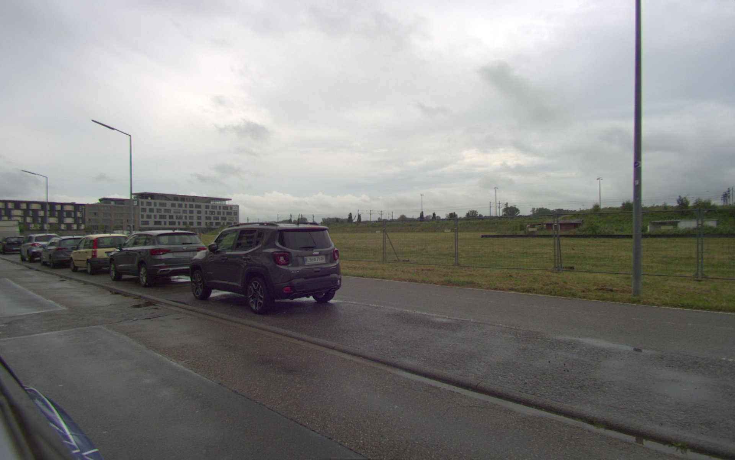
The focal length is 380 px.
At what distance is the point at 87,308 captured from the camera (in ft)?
26.8

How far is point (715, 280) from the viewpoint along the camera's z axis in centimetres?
933

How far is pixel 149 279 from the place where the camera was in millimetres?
10828

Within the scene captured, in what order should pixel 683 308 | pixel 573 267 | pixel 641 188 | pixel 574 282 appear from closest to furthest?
pixel 683 308 → pixel 641 188 → pixel 574 282 → pixel 573 267

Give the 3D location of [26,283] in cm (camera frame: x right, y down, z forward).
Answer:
(-1177, 186, 1341)

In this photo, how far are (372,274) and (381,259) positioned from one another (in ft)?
15.4

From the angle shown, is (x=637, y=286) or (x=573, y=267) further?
(x=573, y=267)

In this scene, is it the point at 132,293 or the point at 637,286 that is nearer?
the point at 637,286

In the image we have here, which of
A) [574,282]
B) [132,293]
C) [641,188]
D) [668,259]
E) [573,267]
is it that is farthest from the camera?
[668,259]

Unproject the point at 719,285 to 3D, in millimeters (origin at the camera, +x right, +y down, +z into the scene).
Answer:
(7846, 1214, 8367)

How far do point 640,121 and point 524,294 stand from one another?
13.6ft

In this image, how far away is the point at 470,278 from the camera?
10.3 metres

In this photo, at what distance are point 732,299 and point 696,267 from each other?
6784 mm

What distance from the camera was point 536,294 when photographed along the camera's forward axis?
8387 millimetres

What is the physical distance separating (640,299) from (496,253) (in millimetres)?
13295

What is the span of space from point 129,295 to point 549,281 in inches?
420

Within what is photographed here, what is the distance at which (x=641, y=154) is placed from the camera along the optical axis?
7.78 metres

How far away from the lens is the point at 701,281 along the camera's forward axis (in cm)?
900

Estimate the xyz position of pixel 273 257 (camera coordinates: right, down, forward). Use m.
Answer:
(-1.54, 0.49, 6.67)

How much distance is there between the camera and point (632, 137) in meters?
7.76

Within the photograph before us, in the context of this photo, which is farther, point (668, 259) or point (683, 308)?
point (668, 259)

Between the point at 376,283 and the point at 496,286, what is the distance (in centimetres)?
320

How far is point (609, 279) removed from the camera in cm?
940
